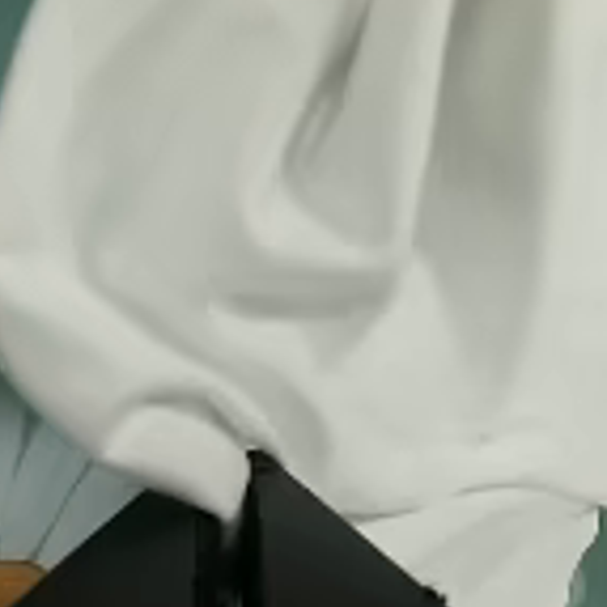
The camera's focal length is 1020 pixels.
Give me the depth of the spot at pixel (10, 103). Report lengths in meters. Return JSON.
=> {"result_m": 0.142}
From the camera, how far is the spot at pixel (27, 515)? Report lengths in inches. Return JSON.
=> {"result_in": 6.9}
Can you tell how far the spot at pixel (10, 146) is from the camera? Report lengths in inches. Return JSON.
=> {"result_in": 5.6}
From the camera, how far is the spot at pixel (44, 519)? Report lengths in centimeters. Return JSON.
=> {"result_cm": 17.8}
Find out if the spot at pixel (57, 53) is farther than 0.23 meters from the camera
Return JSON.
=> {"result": false}
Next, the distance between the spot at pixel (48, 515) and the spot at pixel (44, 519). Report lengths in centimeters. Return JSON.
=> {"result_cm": 0.1}
